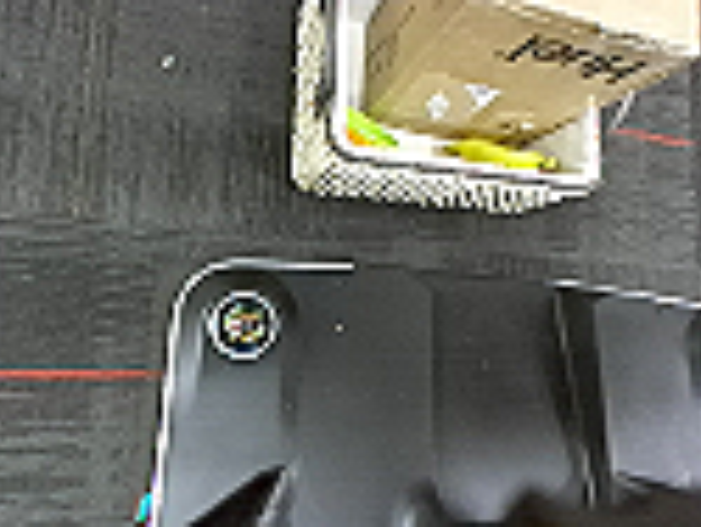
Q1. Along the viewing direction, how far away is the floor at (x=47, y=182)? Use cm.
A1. 62 cm

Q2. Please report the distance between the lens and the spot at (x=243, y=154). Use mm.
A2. 703 mm

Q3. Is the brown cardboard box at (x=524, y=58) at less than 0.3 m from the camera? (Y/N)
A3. N

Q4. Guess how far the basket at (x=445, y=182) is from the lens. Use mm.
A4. 656 mm

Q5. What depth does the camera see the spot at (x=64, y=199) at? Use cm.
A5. 63 cm

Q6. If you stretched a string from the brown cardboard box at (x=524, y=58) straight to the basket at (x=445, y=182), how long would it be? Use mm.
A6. 173 mm

